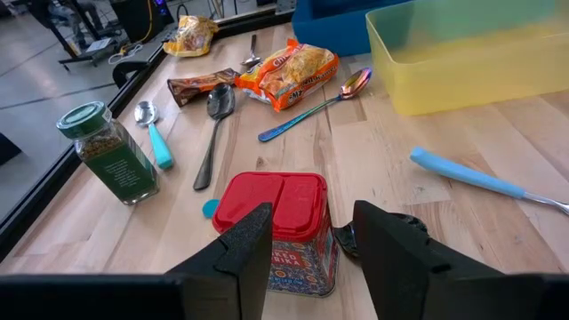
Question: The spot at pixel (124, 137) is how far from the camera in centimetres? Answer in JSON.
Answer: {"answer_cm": 28.8}

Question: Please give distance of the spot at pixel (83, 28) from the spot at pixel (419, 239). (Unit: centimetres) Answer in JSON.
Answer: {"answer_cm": 526.6}

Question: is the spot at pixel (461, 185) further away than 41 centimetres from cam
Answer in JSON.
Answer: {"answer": false}

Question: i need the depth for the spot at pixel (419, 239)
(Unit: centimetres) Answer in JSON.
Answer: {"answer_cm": 7.3}

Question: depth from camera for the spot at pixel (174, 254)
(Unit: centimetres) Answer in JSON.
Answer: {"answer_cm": 25.7}

